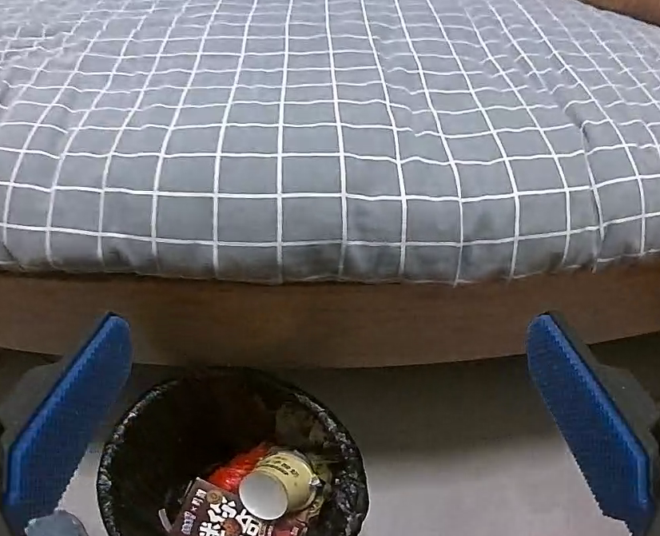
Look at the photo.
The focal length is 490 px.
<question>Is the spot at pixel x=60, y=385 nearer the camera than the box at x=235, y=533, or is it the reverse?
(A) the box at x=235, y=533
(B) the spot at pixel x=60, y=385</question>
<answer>B</answer>
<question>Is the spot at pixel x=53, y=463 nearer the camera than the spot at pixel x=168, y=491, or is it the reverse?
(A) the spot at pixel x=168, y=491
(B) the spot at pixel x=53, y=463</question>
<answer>B</answer>
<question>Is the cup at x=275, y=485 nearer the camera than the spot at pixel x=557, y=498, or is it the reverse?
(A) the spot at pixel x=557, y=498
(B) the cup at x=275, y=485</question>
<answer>B</answer>
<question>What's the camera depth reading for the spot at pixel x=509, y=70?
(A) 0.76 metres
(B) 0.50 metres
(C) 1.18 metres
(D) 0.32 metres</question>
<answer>B</answer>
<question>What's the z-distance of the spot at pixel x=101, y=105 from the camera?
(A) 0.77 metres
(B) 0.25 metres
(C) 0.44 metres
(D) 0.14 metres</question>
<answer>C</answer>
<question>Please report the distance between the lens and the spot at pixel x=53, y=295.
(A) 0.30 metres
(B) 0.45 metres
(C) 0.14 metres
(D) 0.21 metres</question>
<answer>B</answer>
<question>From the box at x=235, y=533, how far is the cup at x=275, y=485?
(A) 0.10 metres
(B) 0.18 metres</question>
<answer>A</answer>
